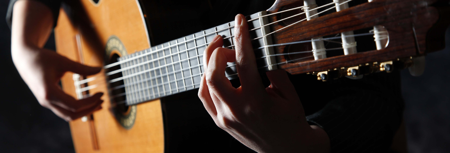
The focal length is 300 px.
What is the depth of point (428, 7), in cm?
17.6
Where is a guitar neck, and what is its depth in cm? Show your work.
Pixel: (186, 61)
Edges: (110, 81), (270, 35)
Span in pixels = sqrt((270 - 110)**2 + (81 - 35)**2) = 166 px
Actual span ~ 18.0 cm
Depth = focal length * actual span / span in pixels = 300 * 18.0 / 166 = 32.5 cm
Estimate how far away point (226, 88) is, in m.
0.238
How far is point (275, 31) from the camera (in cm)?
23.4
